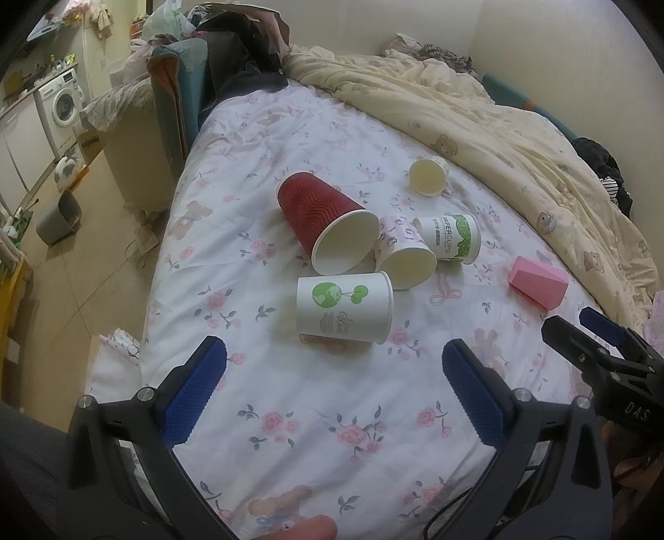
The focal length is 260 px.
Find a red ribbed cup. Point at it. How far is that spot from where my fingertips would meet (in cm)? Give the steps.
Where the fingertips would meet: pixel (333, 333), depth ≈ 13.1 cm
Red ribbed cup: pixel (335, 231), depth ≈ 24.7 cm
Forward = object depth − fingertip depth = 24.7 − 13.1 = 11.6 cm
Right of the fingertips ≈ 0.2 cm
Down from the fingertips ≈ -6.9 cm
Distance = √(forward² + right² + down²) = √(11.6² + 0.2² + (-6.9)²) = 13.5 cm
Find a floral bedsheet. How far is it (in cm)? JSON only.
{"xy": [358, 433], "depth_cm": 19.4}
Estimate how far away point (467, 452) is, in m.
0.18
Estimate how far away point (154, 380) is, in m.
0.17
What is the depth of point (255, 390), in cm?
19.7
